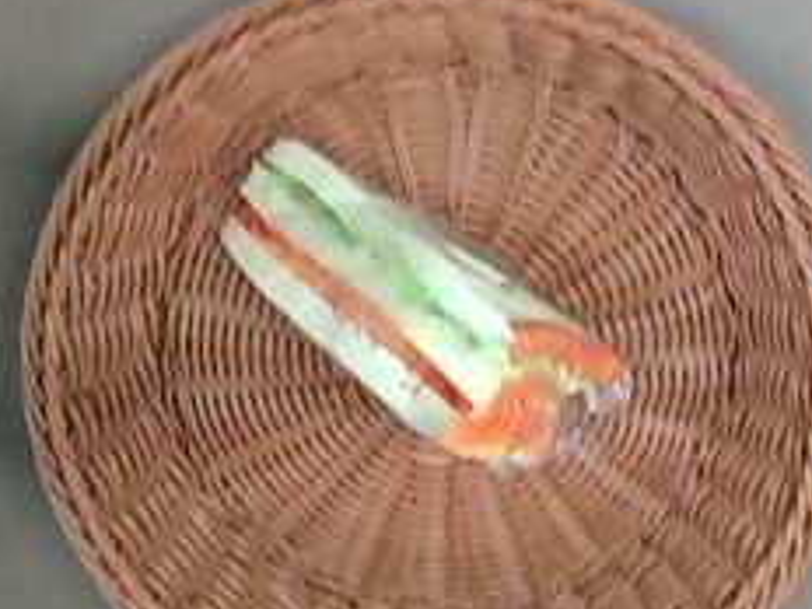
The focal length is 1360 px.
Q1. If a slot were just wide enough for the basket at pixel (127, 442) to pass through, could the sandwich pass through it too? Answer in JSON.
A1. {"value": "yes"}

Q2. If the sandwich were tagged 'large' and the basket at pixel (127, 442) tagged 'small', would the tags be wrong? Answer in JSON.
A2. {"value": "yes"}

